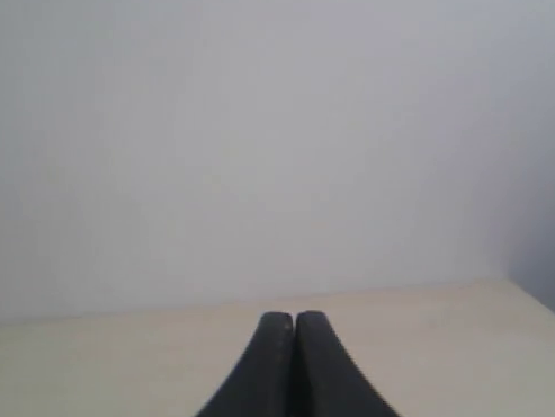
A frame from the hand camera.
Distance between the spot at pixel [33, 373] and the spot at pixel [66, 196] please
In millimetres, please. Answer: approximately 193 mm
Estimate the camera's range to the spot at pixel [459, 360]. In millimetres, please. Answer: approximately 582 mm
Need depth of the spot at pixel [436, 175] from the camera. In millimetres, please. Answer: approximately 683 mm
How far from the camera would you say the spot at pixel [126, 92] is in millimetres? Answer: approximately 608 mm
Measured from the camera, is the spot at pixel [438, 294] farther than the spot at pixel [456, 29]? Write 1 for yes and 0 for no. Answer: 1
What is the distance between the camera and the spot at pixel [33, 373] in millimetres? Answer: approximately 589 mm
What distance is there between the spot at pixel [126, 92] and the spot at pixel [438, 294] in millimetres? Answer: approximately 461 mm
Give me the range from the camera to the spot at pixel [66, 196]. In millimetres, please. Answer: approximately 644 mm
